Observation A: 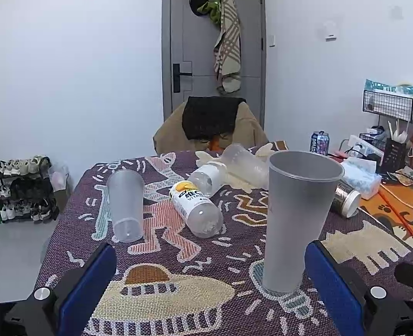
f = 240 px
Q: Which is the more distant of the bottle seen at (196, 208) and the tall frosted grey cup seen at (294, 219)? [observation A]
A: The bottle is more distant.
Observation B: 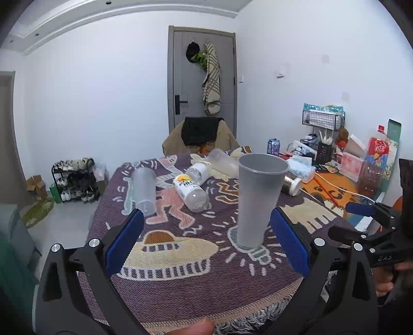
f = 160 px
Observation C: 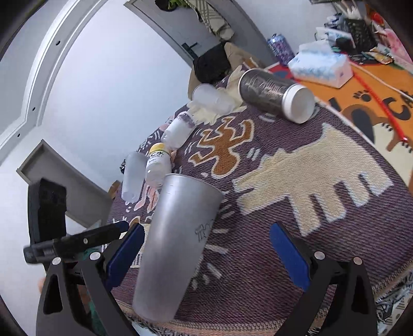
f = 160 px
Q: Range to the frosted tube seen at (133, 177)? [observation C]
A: Depth: 0.44 metres.
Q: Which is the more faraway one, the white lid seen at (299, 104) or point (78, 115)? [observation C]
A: Probably point (78, 115).
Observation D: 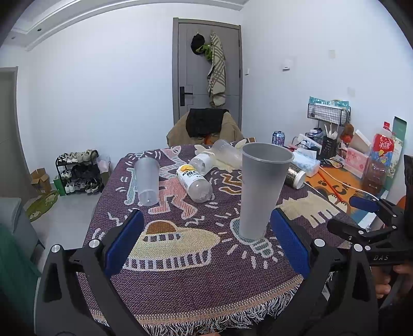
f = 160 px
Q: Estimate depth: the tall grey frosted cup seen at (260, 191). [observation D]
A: That's 0.23 metres.
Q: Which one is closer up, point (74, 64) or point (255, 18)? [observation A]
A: Point (74, 64) is closer.
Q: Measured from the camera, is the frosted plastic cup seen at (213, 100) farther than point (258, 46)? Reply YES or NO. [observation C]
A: NO.
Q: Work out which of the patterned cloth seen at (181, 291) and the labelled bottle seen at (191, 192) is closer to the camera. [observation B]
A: Pretty sure it's the patterned cloth.
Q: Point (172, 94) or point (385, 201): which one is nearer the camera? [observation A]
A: Closer: point (385, 201)
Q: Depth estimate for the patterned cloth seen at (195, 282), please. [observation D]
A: About 0.21 metres from the camera.
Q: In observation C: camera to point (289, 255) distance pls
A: 0.08 metres from the camera.
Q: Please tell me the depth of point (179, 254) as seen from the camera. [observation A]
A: Somewhere near 0.37 metres.
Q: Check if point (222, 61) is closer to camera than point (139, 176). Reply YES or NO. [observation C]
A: NO.
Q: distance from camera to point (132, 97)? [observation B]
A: It's about 1.57 metres away.
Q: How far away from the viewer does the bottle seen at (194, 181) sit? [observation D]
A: About 0.41 metres.
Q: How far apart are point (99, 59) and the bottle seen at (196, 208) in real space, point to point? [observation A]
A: The distance is about 1.69 metres.
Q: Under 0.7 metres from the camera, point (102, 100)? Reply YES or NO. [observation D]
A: NO.
